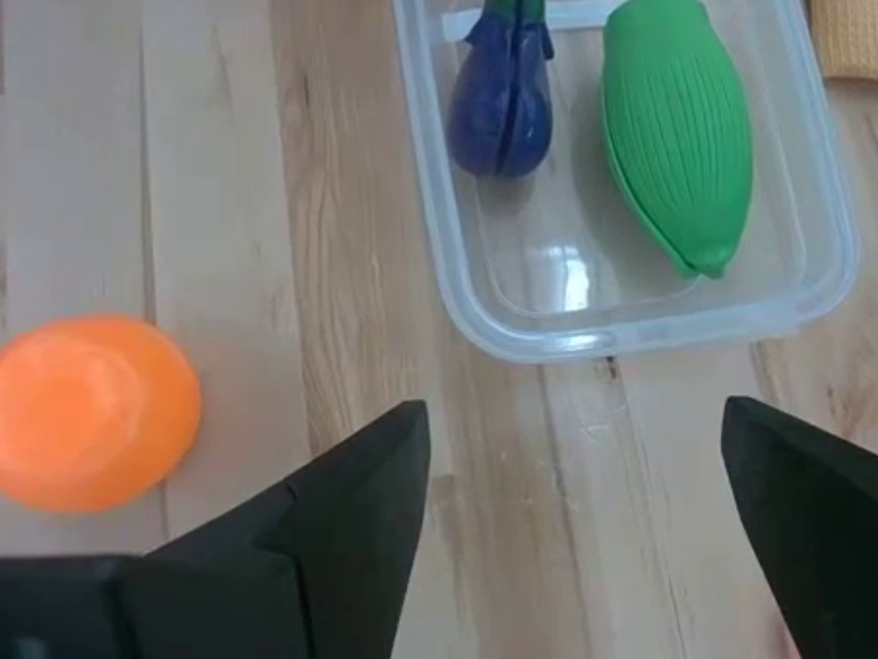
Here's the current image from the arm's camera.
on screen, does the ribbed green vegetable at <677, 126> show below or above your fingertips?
above
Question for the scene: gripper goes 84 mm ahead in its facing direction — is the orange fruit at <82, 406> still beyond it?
no
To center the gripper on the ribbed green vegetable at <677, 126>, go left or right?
right
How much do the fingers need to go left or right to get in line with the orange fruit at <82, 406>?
left by 11.7 cm
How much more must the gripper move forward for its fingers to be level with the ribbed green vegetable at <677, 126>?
10.4 cm
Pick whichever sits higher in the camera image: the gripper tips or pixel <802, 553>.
the gripper tips
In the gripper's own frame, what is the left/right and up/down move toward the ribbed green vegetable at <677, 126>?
right by 3.7 cm and up by 4.2 cm
